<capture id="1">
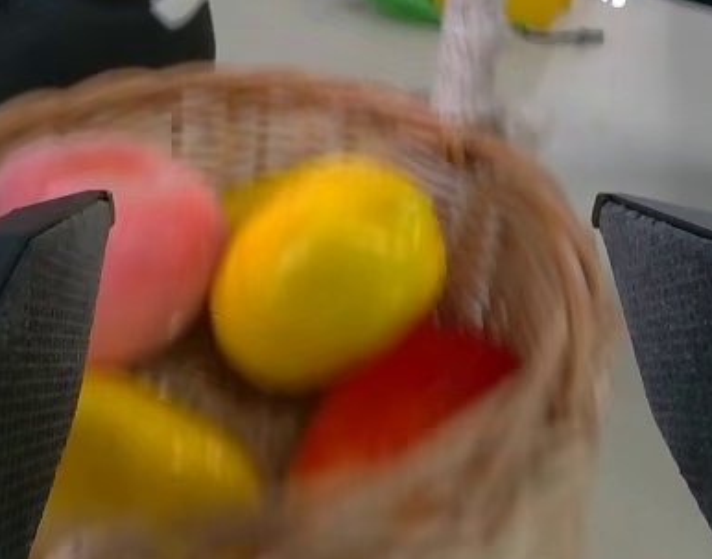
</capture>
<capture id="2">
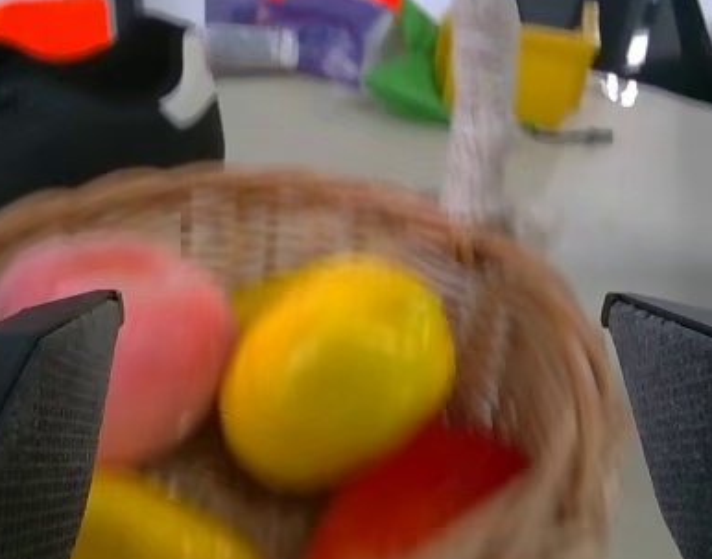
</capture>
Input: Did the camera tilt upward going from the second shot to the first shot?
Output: No
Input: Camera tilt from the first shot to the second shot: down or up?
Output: Up
